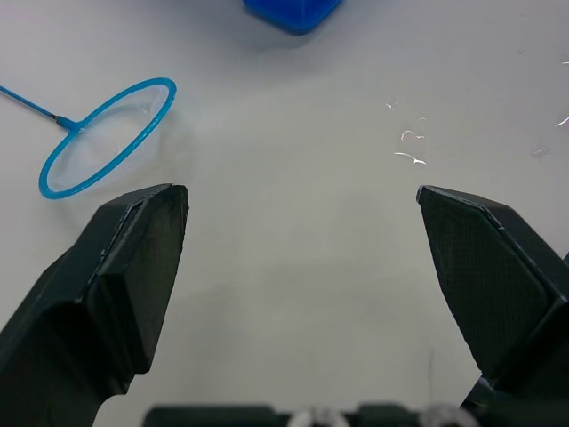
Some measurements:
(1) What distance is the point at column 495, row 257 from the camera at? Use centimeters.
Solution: 6.6
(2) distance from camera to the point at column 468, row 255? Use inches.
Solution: 2.9
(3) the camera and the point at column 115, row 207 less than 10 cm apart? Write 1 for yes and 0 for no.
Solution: 1
